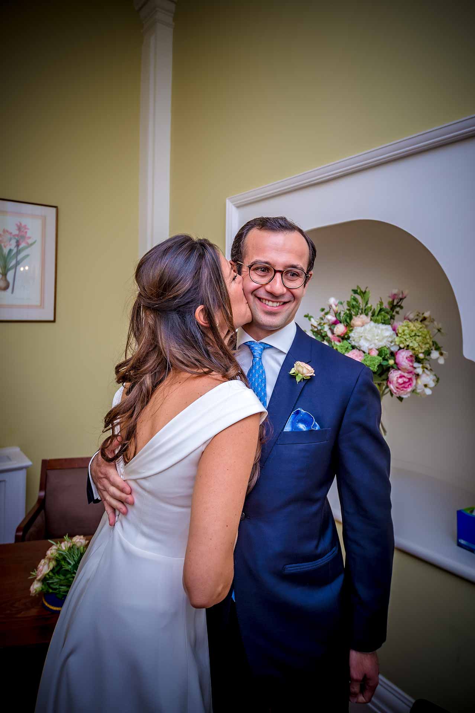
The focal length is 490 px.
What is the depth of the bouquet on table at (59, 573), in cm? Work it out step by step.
Endpoints: (78, 535), (47, 609)
Real size ~ 29.1 cm
Size in the image = sqrt((78 - 47)**2 + (609 - 535)**2) = 80 px
Distance from the camera = focal length * real size / size in the image = 490 * 29.1 / 80 = 178.2 cm
